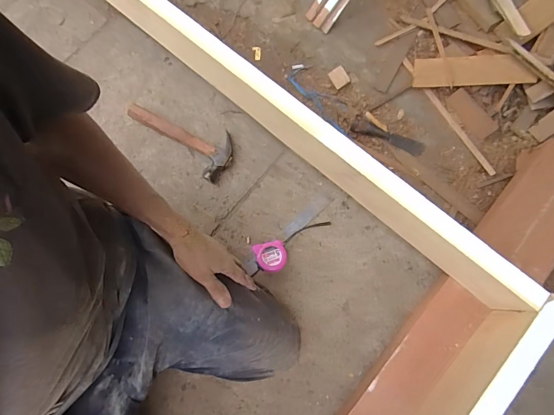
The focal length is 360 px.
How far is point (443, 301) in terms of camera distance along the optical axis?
28.17 inches

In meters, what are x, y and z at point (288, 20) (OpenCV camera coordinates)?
(0.030, -0.504, 0.967)

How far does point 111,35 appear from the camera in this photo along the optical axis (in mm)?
965

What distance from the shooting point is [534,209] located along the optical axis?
0.77 metres

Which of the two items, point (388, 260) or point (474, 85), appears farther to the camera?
point (474, 85)

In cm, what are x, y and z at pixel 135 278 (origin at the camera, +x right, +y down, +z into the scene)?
(-20.4, 10.2, 51.8)

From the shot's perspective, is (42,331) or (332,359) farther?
(332,359)

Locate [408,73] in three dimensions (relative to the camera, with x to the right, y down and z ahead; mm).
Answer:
(340, -346, 930)

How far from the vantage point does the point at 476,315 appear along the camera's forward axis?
2.360ft

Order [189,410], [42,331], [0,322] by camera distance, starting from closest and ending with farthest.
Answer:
[0,322]
[42,331]
[189,410]

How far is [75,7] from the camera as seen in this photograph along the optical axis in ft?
3.28

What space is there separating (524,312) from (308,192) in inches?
18.47

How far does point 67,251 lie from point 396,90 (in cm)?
85.2

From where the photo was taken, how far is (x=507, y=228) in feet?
2.53

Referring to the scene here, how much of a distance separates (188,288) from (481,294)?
0.54 m

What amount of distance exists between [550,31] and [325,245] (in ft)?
2.43

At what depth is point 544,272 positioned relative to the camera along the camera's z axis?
0.72 m

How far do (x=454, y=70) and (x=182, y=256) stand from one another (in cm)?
79.6

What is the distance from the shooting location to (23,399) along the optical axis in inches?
12.07

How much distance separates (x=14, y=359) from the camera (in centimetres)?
28.2

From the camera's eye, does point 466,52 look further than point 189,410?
Yes

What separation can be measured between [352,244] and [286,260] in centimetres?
15.7

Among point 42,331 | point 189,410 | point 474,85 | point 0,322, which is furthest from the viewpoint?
point 474,85
